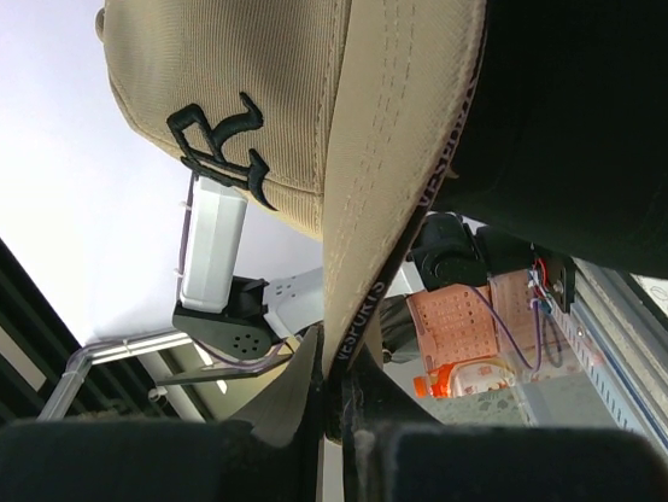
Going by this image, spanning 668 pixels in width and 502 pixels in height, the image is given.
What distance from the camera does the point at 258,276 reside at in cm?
98.3

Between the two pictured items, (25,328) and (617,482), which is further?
(25,328)

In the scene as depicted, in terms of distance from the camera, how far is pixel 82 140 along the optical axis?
2.681ft

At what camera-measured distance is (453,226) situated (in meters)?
0.55

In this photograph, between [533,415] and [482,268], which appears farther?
[533,415]

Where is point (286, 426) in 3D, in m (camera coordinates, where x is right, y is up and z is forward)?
(-0.007, -0.026, 0.070)

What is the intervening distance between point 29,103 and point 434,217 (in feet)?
2.27

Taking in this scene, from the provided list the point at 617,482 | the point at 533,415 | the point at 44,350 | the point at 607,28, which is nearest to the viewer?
the point at 617,482

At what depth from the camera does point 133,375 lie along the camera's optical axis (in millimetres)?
3033

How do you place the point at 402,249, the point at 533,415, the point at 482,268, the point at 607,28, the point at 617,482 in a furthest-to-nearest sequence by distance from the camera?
the point at 533,415
the point at 482,268
the point at 607,28
the point at 402,249
the point at 617,482

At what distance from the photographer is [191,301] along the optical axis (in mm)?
555

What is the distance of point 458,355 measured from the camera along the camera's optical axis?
1.03 m

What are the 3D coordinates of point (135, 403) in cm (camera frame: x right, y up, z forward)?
(-127.9, -98.4, 300.2)

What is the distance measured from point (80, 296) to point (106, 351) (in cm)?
14.0

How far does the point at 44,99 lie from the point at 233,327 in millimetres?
537

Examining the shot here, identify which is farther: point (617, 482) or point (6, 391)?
point (6, 391)

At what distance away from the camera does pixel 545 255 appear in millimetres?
527

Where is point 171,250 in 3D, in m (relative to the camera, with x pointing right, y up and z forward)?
(-0.321, 0.001, 0.938)

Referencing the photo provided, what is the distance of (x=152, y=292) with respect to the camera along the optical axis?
0.99m

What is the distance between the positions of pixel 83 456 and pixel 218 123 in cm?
18.4

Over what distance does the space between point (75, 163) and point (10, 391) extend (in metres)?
1.84

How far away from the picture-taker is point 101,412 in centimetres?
268.9

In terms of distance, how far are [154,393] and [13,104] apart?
9.068 feet
